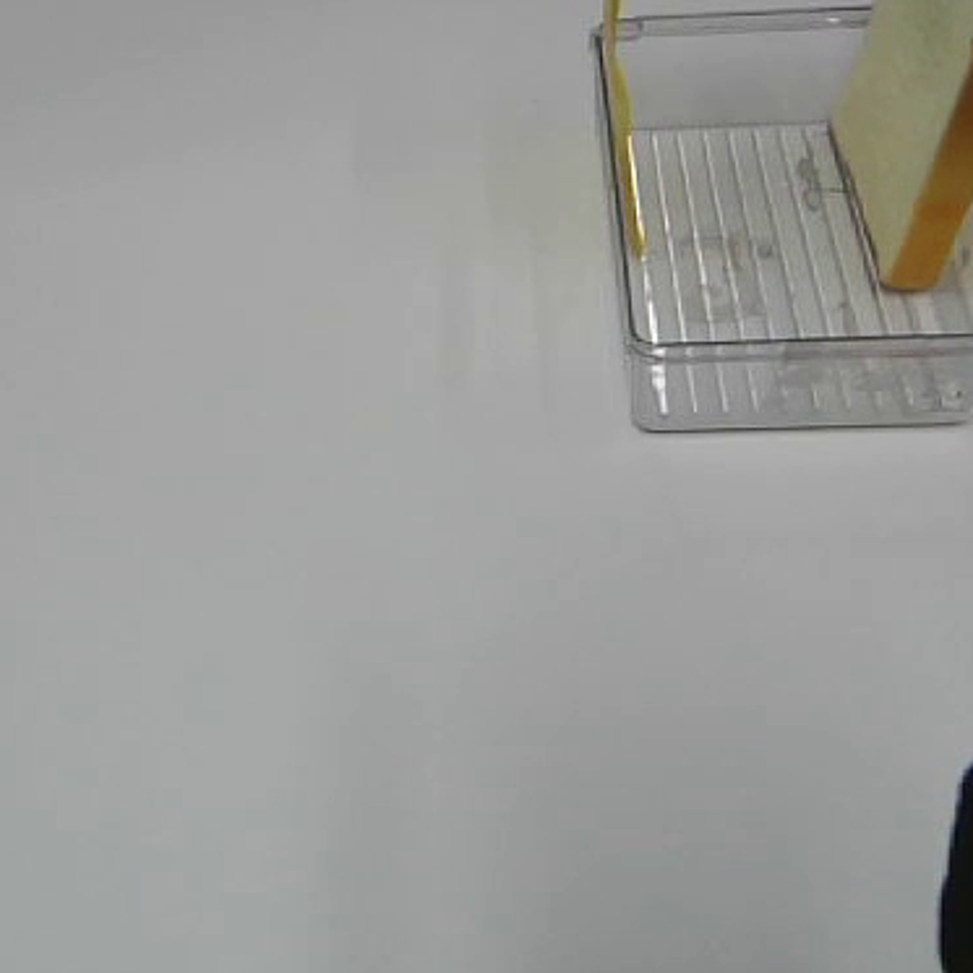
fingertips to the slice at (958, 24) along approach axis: 363 mm.
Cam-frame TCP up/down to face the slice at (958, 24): Up.
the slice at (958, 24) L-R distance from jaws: Right by 183 mm.
